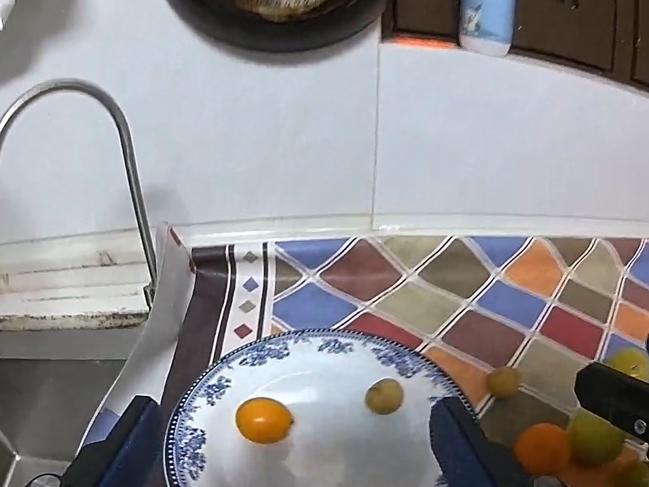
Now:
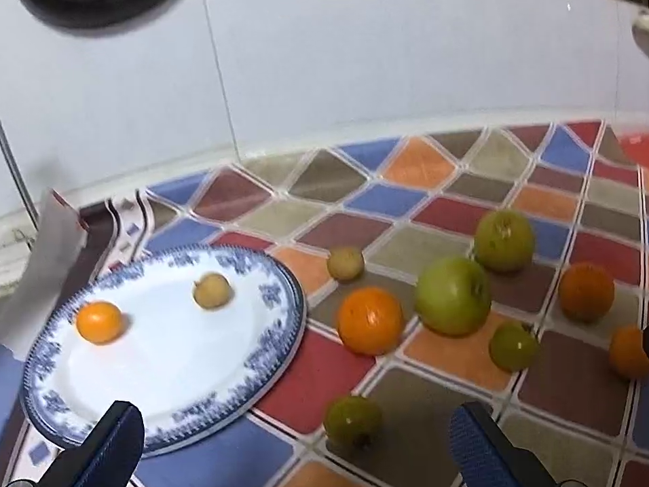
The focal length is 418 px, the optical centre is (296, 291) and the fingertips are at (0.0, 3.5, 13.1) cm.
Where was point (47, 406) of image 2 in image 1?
out of view
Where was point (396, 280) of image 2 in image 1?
[546, 404]
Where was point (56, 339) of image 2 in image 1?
[197, 424]
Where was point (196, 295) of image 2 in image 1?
[370, 399]
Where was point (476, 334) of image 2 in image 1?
[608, 465]
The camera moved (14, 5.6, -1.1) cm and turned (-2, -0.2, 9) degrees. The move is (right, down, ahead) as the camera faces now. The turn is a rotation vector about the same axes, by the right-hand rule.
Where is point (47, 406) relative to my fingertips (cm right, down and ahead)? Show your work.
Same point in image 1: out of view, so can't triangulate
Depth by eye ≈ 23.6 cm
Right of the camera ≈ -16.6 cm
Down from the camera ≈ 7.7 cm
From the fingertips = (right, down, depth) - fingertips = (-16.6, 7.7, 23.6) - (0.0, 3.5, 13.1) = (-16.6, 4.2, 10.5) cm
If I closed now, would that point be between the fingertips? no
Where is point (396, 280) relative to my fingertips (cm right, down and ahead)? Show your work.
Same point in image 1: (546, 404)
Lens distortion: too large to triangulate
Depth by eye ≈ 30.7 cm
Right of the camera ≈ 7.5 cm
Down from the camera ≈ -0.8 cm
From the fingertips = (right, down, depth) - fingertips = (7.5, -0.8, 30.7) - (0.0, 3.5, 13.1) = (7.5, -4.3, 17.6) cm
If I closed now, would that point be between the fingertips? no
